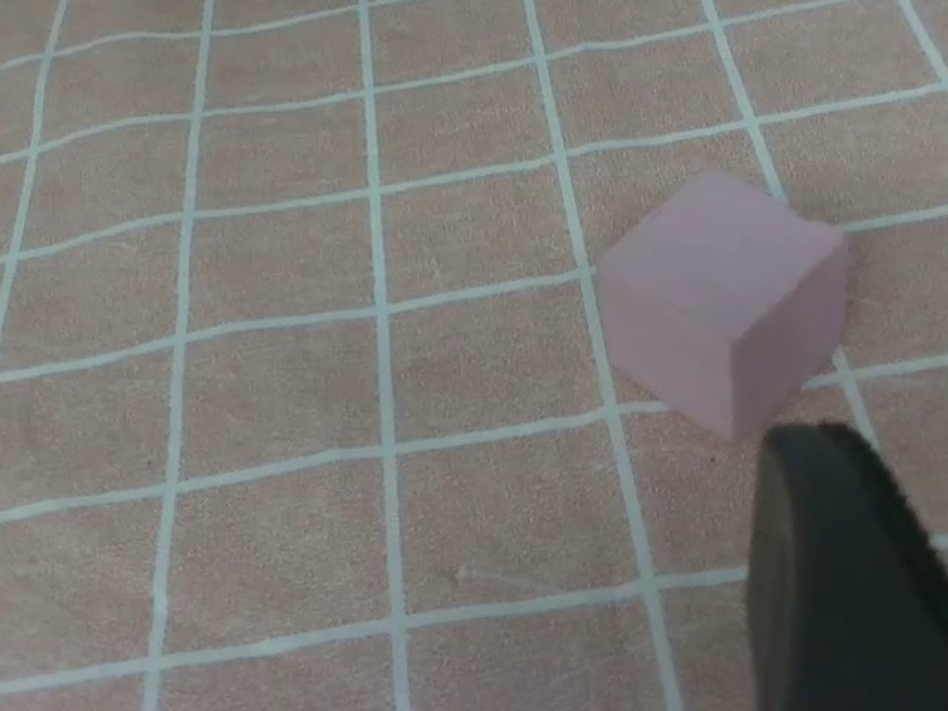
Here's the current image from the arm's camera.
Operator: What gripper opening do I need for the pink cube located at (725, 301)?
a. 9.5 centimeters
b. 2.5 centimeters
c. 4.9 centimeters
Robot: c. 4.9 centimeters
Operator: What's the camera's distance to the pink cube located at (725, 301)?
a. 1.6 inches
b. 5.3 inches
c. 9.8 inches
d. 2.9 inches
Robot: c. 9.8 inches
